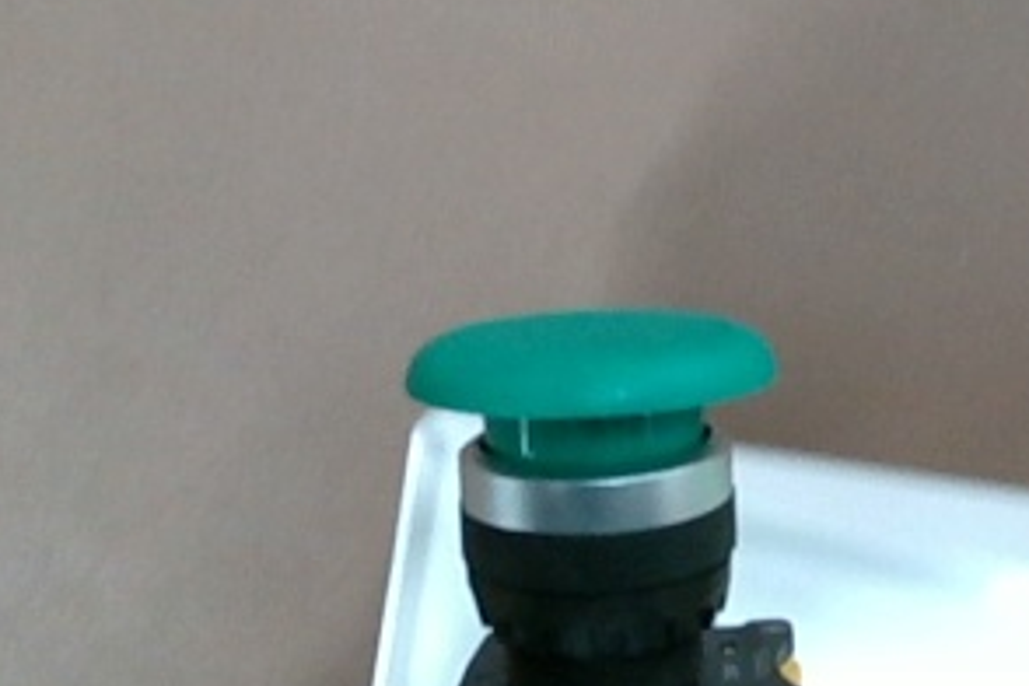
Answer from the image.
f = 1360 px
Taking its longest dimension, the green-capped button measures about 4 centimeters.
